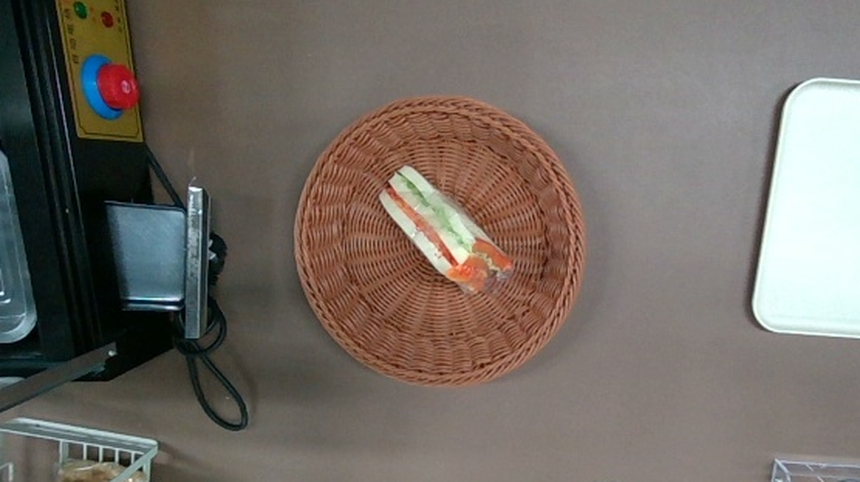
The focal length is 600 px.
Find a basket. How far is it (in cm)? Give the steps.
Location: (396, 314)
Edges: (296, 241), (583, 241)
Span in the image = 583 - 296 = 287 px
True span: about 29.1 cm
Depth = focal length * true span / span in the image = 600 * 29.1 / 287 = 60.8 cm
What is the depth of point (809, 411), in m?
0.68
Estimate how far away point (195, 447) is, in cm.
72.3
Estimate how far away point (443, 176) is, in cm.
62.9
